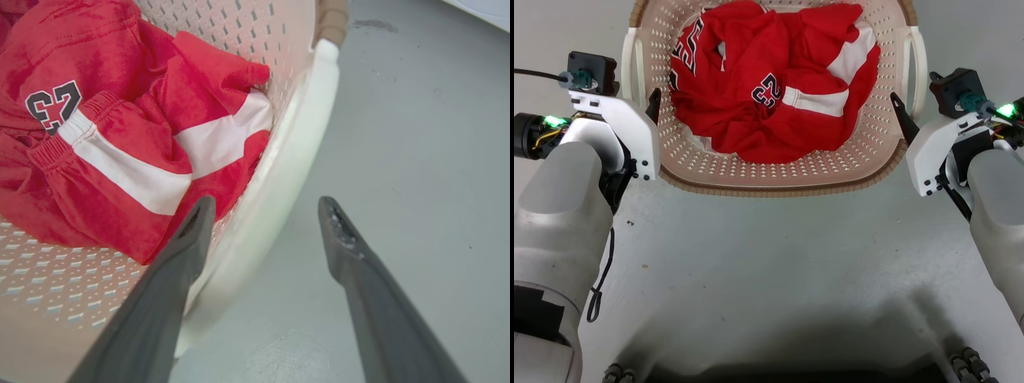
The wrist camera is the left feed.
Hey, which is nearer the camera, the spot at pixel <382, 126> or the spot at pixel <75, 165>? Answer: the spot at pixel <75, 165>
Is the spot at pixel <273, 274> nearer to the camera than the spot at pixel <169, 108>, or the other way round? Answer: the spot at pixel <169, 108>
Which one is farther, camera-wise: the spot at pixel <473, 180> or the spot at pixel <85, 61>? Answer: the spot at pixel <473, 180>
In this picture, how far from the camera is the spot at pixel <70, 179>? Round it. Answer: about 20 cm
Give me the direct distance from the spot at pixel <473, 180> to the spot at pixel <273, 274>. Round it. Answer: about 23 cm
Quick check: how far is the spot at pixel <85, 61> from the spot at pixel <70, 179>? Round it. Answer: about 9 cm
